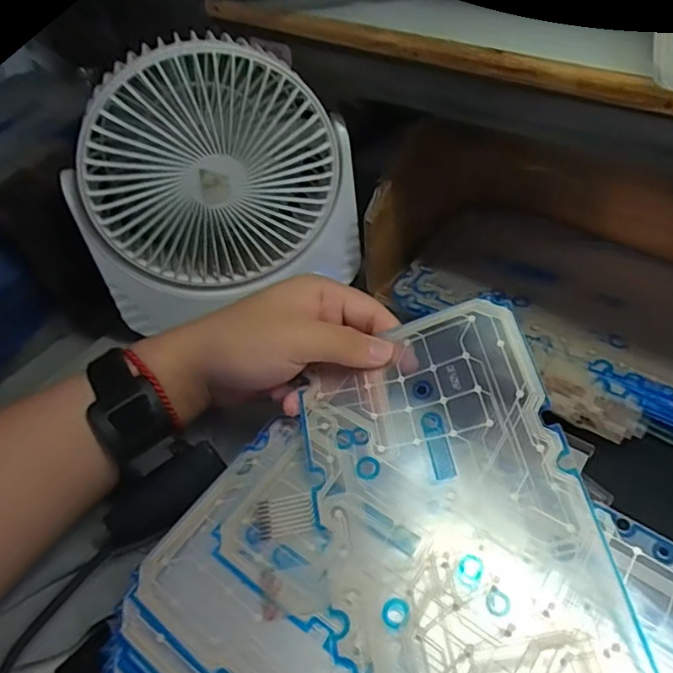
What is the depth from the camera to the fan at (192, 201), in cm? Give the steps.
Opposite edges: (69, 211), (349, 137)
Actual size across the line of sight ≈ 20.3 cm
Apparent size = √((349 - 69)² + (211 - 137)²) = 290 px
Focal length ≈ 560 px
Depth = focal length × actual size / apparent size = 560 × 20.3 / 290 = 39.2 cm
